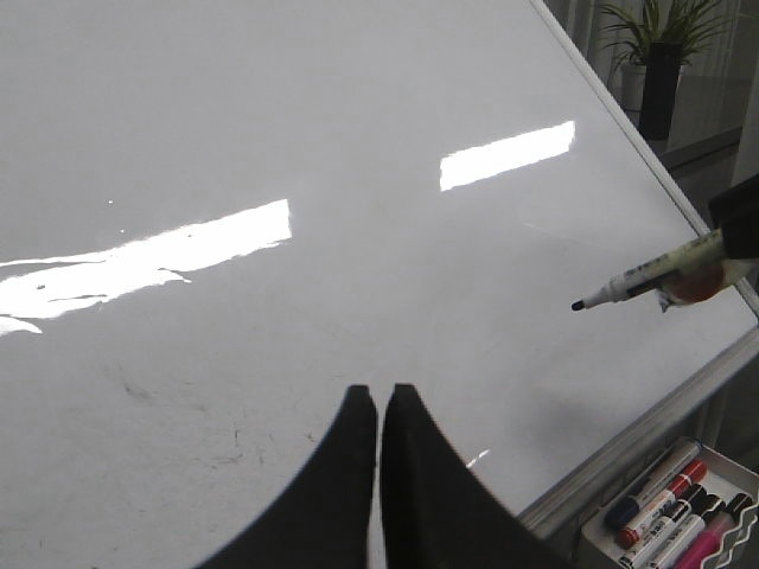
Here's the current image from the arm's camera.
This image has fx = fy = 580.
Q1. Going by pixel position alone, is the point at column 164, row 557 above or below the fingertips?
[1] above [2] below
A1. 2

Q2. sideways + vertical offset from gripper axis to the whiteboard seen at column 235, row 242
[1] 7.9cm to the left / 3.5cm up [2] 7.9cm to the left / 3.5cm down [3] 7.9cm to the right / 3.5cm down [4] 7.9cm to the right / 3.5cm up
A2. 2

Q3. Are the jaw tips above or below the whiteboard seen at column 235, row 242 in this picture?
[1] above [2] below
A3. 2

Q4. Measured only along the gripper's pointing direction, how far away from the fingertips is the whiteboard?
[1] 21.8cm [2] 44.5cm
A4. 1

